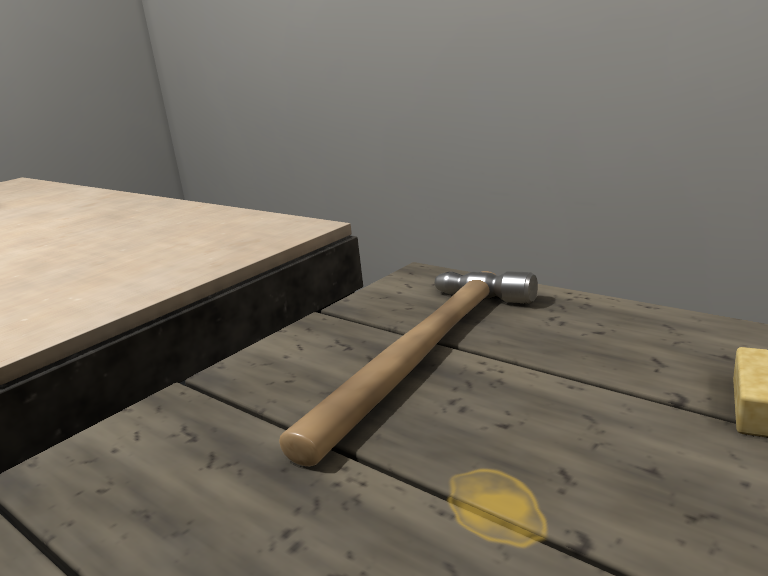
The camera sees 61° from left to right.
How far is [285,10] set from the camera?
1616 mm

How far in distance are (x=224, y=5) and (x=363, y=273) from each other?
80.4 centimetres

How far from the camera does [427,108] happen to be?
4.755 feet

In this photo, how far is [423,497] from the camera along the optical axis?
38.6 cm

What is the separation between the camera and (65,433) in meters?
0.570

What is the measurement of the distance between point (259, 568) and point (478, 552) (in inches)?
4.55

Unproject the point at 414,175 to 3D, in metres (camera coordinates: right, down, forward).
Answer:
(0.071, -0.264, 1.538)

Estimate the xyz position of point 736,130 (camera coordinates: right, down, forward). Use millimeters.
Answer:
(579, -259, 1078)

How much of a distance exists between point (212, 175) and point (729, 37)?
1.479 m

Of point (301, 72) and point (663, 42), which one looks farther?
point (301, 72)

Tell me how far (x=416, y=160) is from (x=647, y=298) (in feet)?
1.939

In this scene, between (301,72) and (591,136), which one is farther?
(301,72)

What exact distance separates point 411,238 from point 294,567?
1.299 m

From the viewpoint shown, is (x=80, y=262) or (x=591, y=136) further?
(x=591, y=136)

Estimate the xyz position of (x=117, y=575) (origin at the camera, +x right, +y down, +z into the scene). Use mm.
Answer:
(-143, 154, 352)

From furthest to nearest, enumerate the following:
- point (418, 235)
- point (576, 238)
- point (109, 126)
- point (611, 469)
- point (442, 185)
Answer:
point (109, 126)
point (418, 235)
point (442, 185)
point (576, 238)
point (611, 469)

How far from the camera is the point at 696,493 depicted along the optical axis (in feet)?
1.203

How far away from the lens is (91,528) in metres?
0.390

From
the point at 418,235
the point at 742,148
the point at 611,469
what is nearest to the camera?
the point at 611,469

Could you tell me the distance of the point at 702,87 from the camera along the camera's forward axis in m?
1.088

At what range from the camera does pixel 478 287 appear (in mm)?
622

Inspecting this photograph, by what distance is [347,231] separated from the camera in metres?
0.821

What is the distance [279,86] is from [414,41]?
46.0 cm
